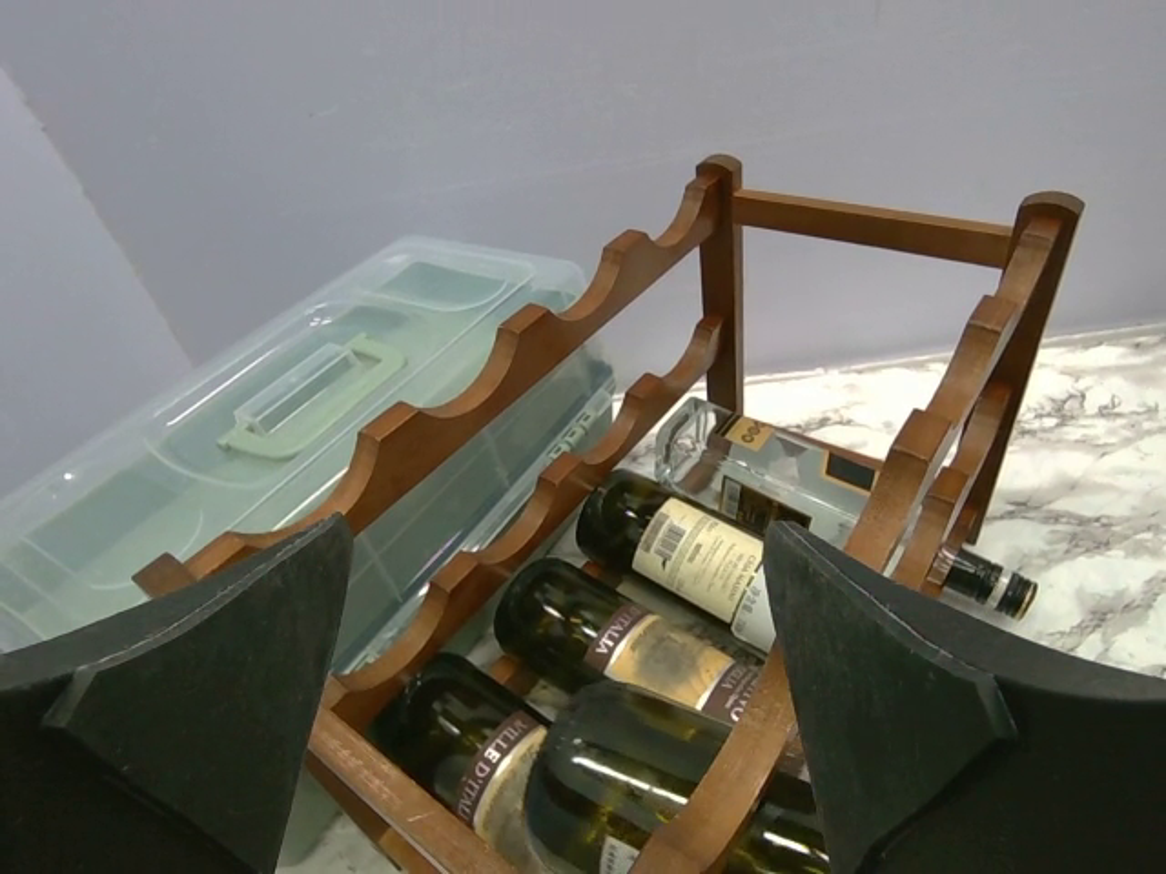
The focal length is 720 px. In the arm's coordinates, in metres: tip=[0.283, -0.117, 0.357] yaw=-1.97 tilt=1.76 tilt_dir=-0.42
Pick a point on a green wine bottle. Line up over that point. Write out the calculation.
Green wine bottle: at (460, 732)
Spot straight below the gripper: (619, 818)
Gap right in the picture ≈ -0.096 m
Gap up in the picture ≈ 0.099 m
Picture right, in the arm's axes = (cos(yaw), sin(yaw)) = (cos(-1.97), sin(-1.97)) = (-0.389, -0.921)
Picture up, in the arm's axes = (-sin(yaw), cos(yaw)) = (0.921, -0.389)
Move = gap right * picture right + gap up * picture up = -0.096 * (-0.389, -0.921) + 0.099 * (0.921, -0.389) = (0.129, 0.050) m
New position = tip + move = (0.283, -0.117) + (0.129, 0.050) = (0.412, -0.067) m
Distance to move = sqrt(0.129^2 + 0.050^2) = 0.138 m
Lined up already (within 0.02 m)? 0.138 >= 0.02, so no
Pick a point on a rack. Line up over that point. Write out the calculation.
Rack: at (512, 374)
Spot straight below the gripper: (619, 818)
Gap right in the picture ≈ -0.047 m
Gap up in the picture ≈ 0.215 m
Picture right, in the arm's axes = (cos(yaw), sin(yaw)) = (cos(-1.97), sin(-1.97)) = (-0.389, -0.921)
Picture up, in the arm's axes = (-sin(yaw), cos(yaw)) = (0.921, -0.389)
Move = gap right * picture right + gap up * picture up = -0.047 * (-0.389, -0.921) + 0.215 * (0.921, -0.389) = (0.216, -0.040) m
New position = tip + move = (0.283, -0.117) + (0.216, -0.040) = (0.499, -0.157) m
Distance to move = sqrt(0.216^2 + (-0.040)^2) = 0.220 m
Lined up already (within 0.02 m)? 0.220 >= 0.02, so no
